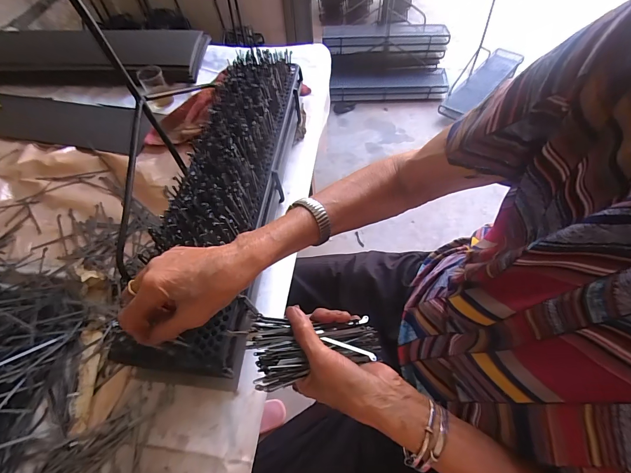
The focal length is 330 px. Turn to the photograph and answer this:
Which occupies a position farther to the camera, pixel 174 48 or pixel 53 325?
pixel 174 48

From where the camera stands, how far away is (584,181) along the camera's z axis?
0.23 meters

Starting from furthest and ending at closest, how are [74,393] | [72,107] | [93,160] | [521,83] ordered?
[72,107], [93,160], [74,393], [521,83]

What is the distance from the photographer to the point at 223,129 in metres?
0.53

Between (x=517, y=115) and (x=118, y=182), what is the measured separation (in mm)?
674

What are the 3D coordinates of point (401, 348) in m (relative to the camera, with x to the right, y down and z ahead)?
(0.117, 0.153, 0.447)

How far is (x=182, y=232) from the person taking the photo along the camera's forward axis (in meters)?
0.42

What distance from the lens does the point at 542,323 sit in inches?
9.60

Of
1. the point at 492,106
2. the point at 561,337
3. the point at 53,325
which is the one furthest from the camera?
the point at 53,325

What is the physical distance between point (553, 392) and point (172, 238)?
0.42 meters

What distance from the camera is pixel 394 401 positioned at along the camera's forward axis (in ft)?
0.93

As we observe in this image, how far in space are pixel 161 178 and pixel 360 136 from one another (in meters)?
1.15

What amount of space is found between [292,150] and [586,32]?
1.688 ft

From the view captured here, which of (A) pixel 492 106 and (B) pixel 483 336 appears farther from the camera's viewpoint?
(B) pixel 483 336

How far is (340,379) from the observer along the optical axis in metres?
0.29

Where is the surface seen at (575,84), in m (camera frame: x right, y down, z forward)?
(0.171, -0.100, 0.214)

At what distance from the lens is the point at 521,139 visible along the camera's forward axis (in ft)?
0.87

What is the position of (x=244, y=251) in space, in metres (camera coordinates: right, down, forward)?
(-0.068, 0.014, 0.312)

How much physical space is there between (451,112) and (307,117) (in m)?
1.14

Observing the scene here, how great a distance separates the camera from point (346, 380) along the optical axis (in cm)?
28.9

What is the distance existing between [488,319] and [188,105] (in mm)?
702

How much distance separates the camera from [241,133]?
52.2cm

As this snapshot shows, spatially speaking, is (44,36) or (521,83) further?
(44,36)
